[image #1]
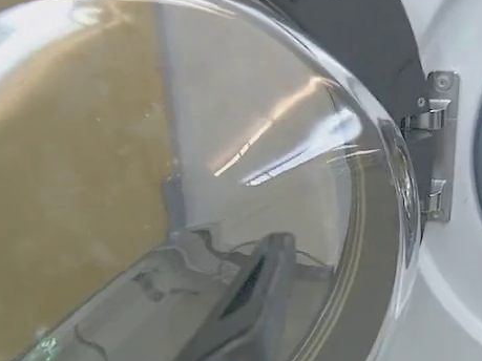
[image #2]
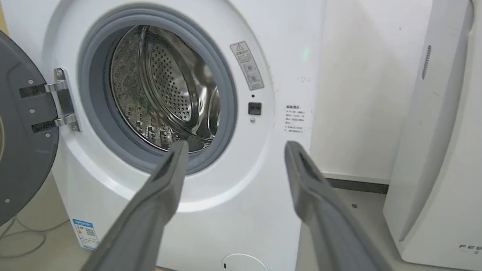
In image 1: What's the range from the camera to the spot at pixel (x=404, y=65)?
about 355 millimetres
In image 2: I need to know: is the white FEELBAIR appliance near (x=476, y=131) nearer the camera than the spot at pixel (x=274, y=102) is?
no
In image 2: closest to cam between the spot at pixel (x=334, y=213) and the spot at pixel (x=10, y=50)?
the spot at pixel (x=334, y=213)
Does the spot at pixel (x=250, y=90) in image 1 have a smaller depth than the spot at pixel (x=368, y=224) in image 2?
yes
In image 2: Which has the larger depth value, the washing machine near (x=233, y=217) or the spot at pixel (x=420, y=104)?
the spot at pixel (x=420, y=104)
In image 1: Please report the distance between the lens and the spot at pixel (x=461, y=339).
about 466 millimetres
